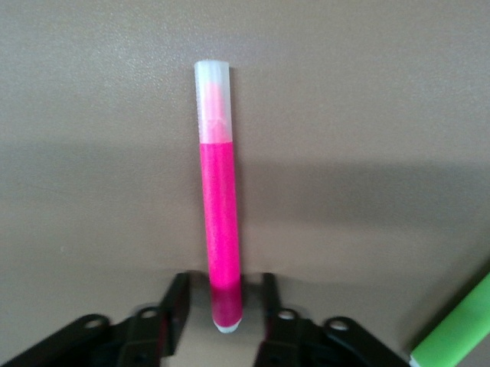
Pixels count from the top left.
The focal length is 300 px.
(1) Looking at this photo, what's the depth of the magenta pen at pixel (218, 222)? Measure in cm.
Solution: 13.9
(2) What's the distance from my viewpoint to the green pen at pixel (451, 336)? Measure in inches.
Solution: 5.6
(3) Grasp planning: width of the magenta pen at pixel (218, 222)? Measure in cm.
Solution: 1.6
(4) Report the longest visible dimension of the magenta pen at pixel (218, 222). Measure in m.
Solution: 0.130
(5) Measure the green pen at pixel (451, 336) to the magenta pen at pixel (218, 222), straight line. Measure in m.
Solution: 0.126
